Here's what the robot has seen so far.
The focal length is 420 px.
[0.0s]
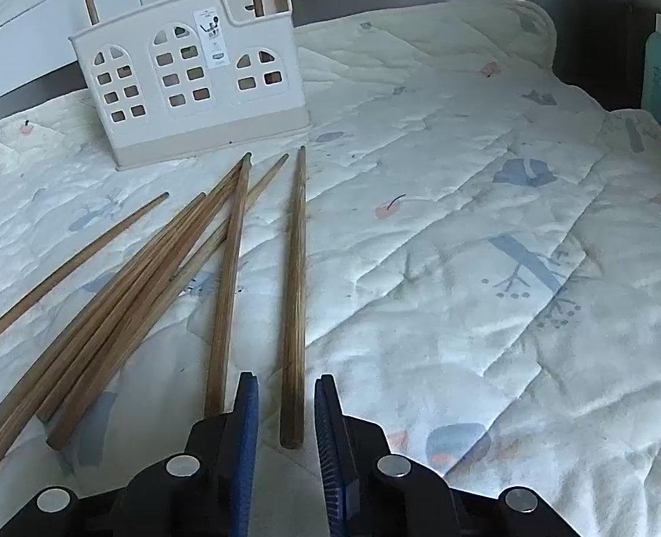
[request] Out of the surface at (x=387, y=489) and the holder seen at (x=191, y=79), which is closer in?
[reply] the surface at (x=387, y=489)
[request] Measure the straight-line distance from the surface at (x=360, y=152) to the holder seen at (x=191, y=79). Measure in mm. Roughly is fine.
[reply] 155 mm
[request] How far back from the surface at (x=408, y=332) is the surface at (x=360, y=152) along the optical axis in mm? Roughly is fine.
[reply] 139 mm
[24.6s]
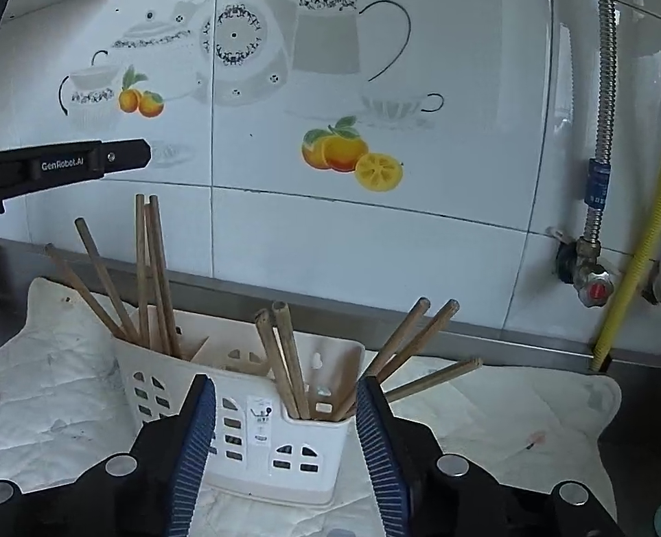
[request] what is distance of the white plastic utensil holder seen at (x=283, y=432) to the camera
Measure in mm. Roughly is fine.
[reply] 297 mm
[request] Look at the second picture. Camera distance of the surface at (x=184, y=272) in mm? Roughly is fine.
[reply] 490 mm
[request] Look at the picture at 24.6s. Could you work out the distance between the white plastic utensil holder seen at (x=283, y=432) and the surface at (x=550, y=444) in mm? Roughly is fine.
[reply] 316 mm
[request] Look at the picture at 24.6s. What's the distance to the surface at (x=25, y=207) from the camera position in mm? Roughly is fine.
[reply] 516 mm
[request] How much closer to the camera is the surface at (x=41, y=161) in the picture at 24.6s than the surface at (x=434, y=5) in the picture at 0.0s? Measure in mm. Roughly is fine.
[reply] 267 mm
